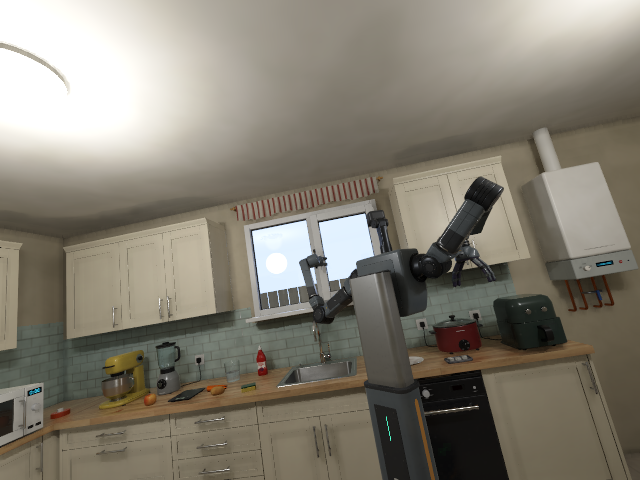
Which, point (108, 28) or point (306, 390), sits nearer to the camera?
point (108, 28)

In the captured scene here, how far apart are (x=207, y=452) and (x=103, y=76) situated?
212.1 centimetres

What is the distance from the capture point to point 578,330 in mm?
2187

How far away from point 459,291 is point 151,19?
8.119 feet

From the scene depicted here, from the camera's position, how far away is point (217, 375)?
247.3cm

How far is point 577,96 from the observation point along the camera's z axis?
192.1 centimetres

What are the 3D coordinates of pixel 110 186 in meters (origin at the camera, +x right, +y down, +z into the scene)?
(-1.477, -0.377, 2.028)

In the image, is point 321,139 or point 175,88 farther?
point 321,139

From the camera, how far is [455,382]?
1701 mm

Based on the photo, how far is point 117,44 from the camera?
3.384 ft

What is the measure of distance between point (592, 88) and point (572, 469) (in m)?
2.29

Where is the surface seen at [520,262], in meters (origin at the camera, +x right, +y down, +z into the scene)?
(1.617, 0.181, 2.319)

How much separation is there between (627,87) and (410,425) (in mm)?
2560

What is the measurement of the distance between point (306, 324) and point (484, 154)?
212.9 centimetres

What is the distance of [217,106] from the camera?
1428 millimetres

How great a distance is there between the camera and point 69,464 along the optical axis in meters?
1.93

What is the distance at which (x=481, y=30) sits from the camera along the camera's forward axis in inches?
49.17

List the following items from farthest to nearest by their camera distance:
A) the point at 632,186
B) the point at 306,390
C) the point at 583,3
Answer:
the point at 632,186, the point at 306,390, the point at 583,3

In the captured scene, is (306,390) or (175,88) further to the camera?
(306,390)

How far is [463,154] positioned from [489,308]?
4.331ft

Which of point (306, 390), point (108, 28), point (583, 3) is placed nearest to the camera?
point (108, 28)

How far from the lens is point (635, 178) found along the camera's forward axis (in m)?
2.31

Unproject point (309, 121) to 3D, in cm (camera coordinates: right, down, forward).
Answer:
(-6.1, -69.3, 168.1)
